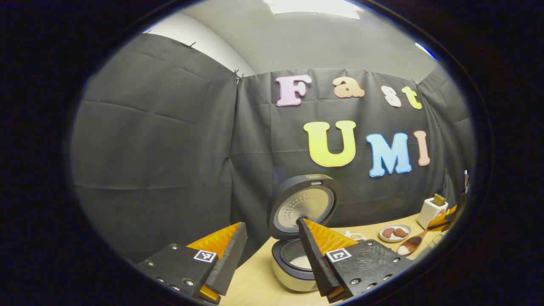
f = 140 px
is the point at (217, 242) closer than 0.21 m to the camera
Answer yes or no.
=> Yes
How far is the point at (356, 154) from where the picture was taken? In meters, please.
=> 0.77 m
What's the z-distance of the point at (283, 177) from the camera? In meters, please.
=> 0.88 m
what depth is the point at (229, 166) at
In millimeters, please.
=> 965 mm
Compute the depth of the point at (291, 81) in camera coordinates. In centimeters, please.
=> 102 cm
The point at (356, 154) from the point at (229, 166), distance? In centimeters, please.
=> 90 cm
